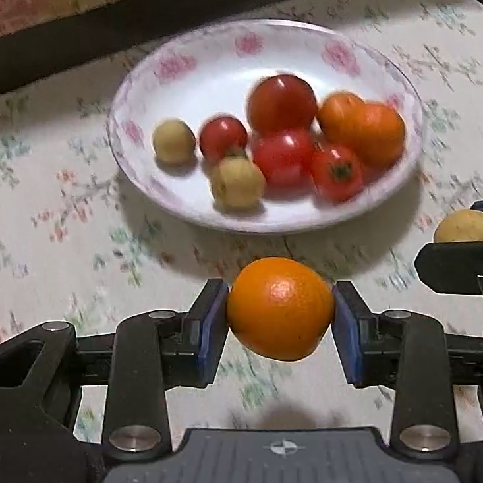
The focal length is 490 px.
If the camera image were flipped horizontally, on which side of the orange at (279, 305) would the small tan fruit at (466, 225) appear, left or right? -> left
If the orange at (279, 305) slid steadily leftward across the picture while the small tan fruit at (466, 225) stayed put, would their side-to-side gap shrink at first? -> no
